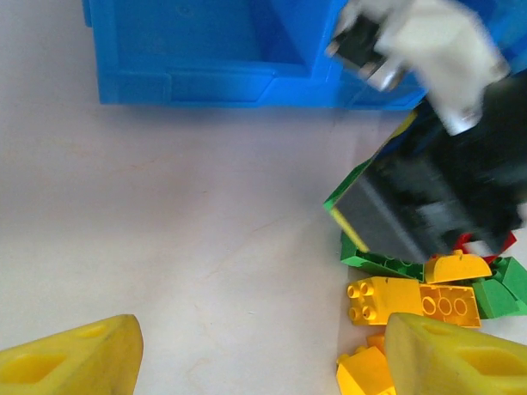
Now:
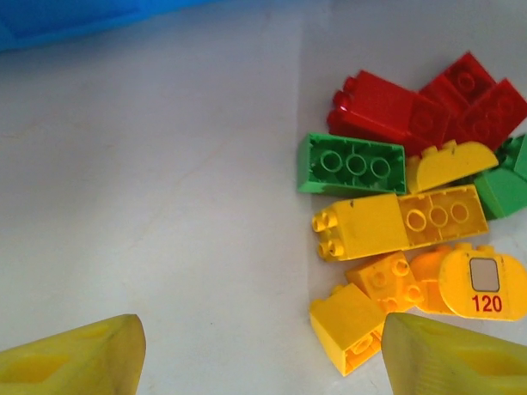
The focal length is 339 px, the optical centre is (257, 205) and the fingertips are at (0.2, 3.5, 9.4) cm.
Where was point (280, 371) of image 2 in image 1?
out of view
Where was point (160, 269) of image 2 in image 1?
[226, 300]
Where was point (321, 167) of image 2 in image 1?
[364, 247]
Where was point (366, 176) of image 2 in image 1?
[395, 262]
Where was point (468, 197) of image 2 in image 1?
[467, 296]
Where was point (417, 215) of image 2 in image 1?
[429, 302]
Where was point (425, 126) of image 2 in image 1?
[440, 235]
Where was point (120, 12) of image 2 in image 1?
[240, 100]
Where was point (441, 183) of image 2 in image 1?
[450, 280]
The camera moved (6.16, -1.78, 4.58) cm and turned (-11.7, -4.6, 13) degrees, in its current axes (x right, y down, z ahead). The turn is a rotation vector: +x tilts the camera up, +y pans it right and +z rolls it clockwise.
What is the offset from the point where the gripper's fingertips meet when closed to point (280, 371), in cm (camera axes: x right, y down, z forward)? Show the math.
Same point in image 1: out of view, so can't triangulate
Estimated depth ≈ 18.9 cm
Right of the camera = (x - centre x) · depth / focal length = (280 - 257) · 18.9 / 339 = 1.3 cm
Down from the camera = (y - centre y) · depth / focal length = (371 - 205) · 18.9 / 339 = 9.3 cm
Offset = (right, down, depth) - fingertips = (1.3, 9.3, 18.9) - (0.2, 3.5, 9.4) = (1.1, 5.8, 9.5) cm
Would closing now pinch that exact spot? no
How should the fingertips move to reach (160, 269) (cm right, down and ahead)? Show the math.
Same point in image 1: (226, 300)
Lens distortion: small
With the camera's turn undone = (226, 300) rotated by (11.7, 4.6, -13) degrees = (267, 230)
Parallax in x = 267 - 160 = 107 px
Pixels from centre = 267 - 257 = 10 px
Depth = (focal length · move right - pixels from centre · move ahead) / parallax = (339 · 6.16 - 10 · 4.58) / 107 = (2088.24 - 45.8) / 107 = 2042.44 / 107 = 19.1 cm
Right of the camera = (x - centre x) · depth / focal length = (160 - 257) · 19.1 / 339 = -5.5 cm
Down from the camera = (y - centre y) · depth / focal length = (269 - 205) · 19.1 / 339 = 3.6 cm
Offset = (right, down, depth) - fingertips = (-5.5, 3.6, 19.1) - (0.2, 3.5, 9.4) = (-5.7, 0.1, 9.7) cm
Would closing now pinch that exact spot? no
